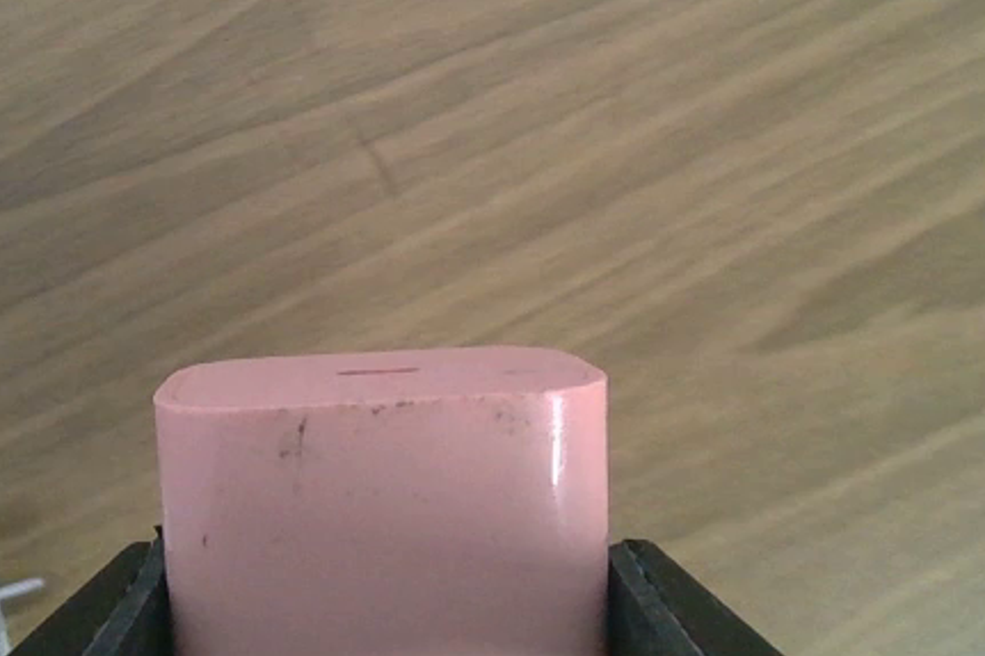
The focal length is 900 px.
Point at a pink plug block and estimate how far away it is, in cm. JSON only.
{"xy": [385, 520], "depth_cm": 7.8}
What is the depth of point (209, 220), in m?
0.17
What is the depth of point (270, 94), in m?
0.18
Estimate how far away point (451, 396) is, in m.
0.08
